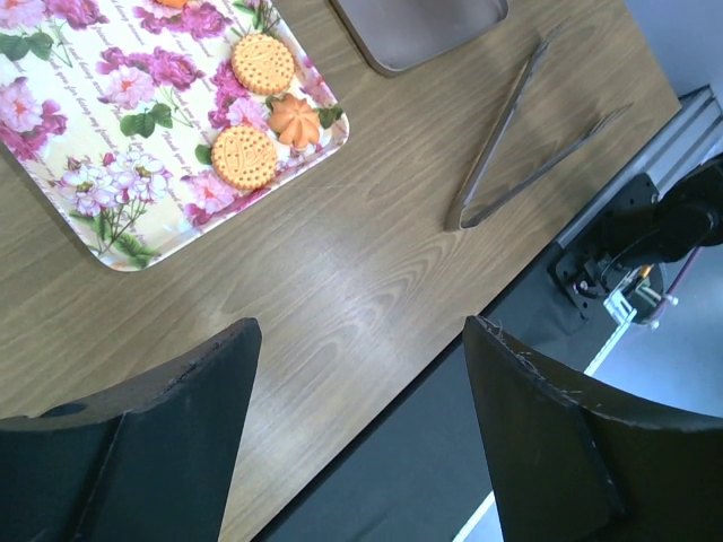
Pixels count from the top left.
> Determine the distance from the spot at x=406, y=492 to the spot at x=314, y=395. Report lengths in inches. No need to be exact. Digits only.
4
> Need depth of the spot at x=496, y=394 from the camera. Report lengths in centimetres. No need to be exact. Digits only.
11
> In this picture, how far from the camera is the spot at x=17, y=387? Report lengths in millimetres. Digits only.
268
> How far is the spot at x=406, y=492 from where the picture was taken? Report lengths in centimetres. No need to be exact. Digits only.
36
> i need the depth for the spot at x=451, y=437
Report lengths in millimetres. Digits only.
379
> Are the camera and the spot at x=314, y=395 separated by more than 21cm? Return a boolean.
True
